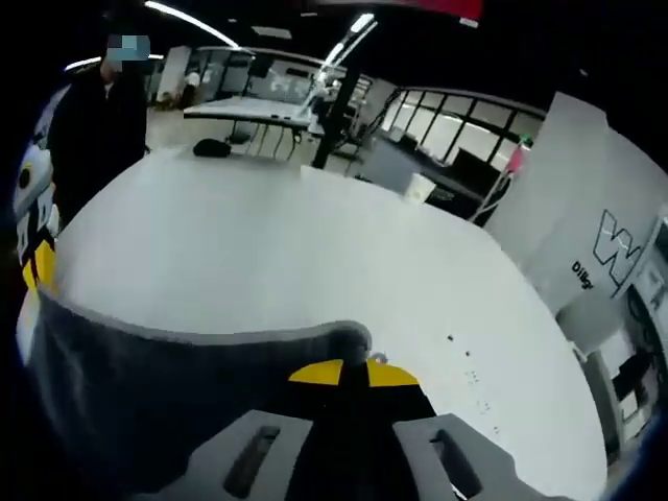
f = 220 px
What's the distance to the spot at pixel (373, 160) from the camera position? I need it in m. A rough figure will do. Format: JSON

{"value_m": 2.6}

What's the distance to the spot at pixel (467, 89) from the camera position? I need it in m. A rough figure will do. Format: JSON

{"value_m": 2.8}

What's the distance to the spot at pixel (443, 296) from the camera position? I need it in m. A rough figure will do. Format: JSON

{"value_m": 0.3}

What's the distance to the spot at pixel (409, 148) from the camera position? I need it in m. A rough figure will do. Format: JSON

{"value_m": 2.4}

What's the distance to the spot at pixel (497, 380) from the camera position? I need it in m. A rough figure will do. Format: JSON

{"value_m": 0.2}

What's the distance to the spot at pixel (291, 240) from the camera position? I need it in m. A rough figure will do. Format: JSON

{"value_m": 0.3}

depth from camera for the spot at pixel (494, 124)
I need it in m. A rough figure will do. Format: JSON

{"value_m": 2.5}

Distance, the spot at pixel (494, 124) to the spot at pixel (291, 240)? I need it in m. A rough figure will do. Format: JSON

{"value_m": 4.0}

